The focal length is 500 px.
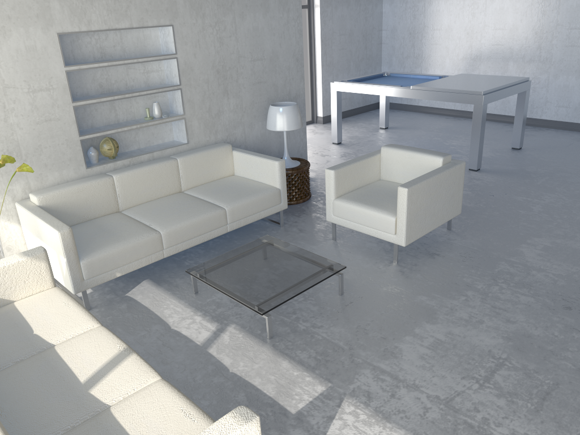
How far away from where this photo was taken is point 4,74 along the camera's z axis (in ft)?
10.9

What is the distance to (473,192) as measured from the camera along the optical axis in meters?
4.89

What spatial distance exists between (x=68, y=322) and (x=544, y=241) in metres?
3.37

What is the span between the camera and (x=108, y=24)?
3.71 m

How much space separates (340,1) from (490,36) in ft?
7.46

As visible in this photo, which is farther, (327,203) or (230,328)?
(327,203)

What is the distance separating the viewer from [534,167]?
5.51m

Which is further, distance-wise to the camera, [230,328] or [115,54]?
[115,54]

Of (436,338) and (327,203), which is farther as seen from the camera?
(327,203)

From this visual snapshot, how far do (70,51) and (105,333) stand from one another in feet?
7.88

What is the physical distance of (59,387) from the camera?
2043 mm

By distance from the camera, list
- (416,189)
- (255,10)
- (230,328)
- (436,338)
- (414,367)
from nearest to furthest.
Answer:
(414,367) < (436,338) < (230,328) < (416,189) < (255,10)

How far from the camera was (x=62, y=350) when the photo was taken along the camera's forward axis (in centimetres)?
227

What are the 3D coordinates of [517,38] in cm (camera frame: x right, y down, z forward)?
(318, -250, 700)

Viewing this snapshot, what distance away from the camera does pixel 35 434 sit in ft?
6.00

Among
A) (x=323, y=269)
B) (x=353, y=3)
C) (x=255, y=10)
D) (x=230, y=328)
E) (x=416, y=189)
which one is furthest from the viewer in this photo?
(x=353, y=3)

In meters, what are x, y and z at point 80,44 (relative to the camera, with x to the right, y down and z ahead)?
(-1.59, -1.32, 3.82)

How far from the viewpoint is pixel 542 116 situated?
708 centimetres

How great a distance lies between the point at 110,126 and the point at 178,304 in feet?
5.49

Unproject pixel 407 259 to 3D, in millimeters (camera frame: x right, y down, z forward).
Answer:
(865, 311, 3698)

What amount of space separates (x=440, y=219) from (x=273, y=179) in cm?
138

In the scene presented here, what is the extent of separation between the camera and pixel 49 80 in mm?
3527

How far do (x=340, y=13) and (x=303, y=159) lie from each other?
12.4ft
